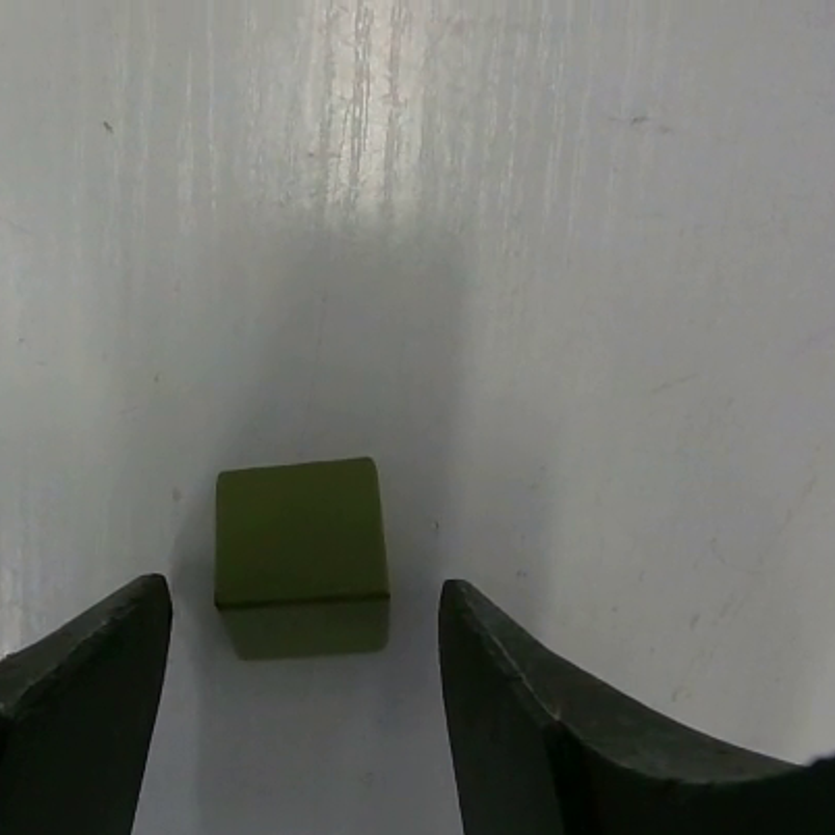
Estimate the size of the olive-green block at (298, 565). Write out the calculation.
True span: about 3.6 cm
Endpoints: (290, 466), (307, 655)
Apparent span = sqrt((307 - 290)^2 + (655 - 466)^2) = 190 px
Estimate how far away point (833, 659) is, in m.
0.16
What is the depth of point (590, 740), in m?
0.07
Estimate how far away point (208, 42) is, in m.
0.13
